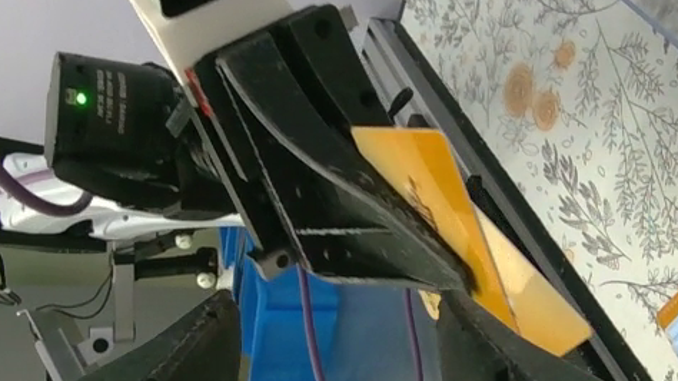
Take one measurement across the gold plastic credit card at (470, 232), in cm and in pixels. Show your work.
True size ≈ 8.7 cm
Endpoints: (389, 127), (563, 353)
Size in the image = √((563 − 389)² + (353 − 127)²) = 285 px
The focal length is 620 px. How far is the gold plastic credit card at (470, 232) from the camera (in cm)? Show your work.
Depth = focal length × true size / size in the image = 620 × 8.7 / 285 = 18.9 cm
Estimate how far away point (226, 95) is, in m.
0.232
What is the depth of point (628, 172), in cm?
35.4
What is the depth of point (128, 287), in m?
0.919
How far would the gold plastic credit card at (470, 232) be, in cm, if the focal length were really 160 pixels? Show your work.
Depth = focal length × true size / size in the image = 160 × 8.7 / 285 = 4.9 cm
